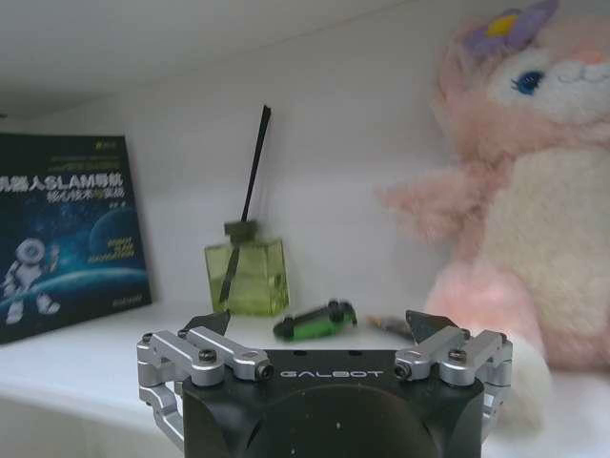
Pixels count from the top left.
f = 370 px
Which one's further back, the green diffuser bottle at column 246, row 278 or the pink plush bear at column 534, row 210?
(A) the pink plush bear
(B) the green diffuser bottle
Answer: B
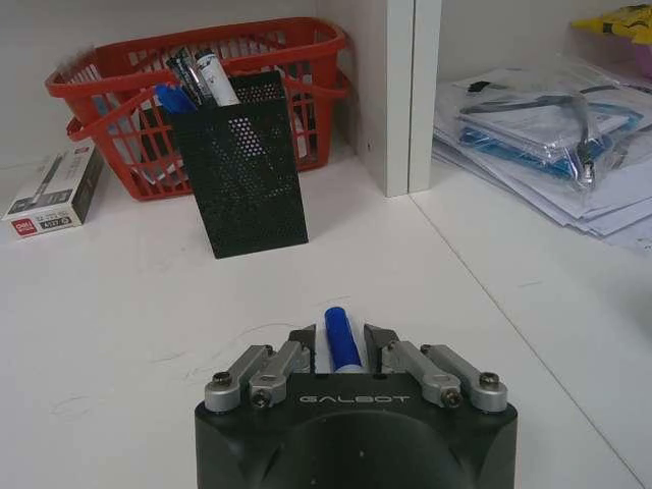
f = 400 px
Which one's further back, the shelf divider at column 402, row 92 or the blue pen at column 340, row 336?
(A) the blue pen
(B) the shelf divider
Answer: B
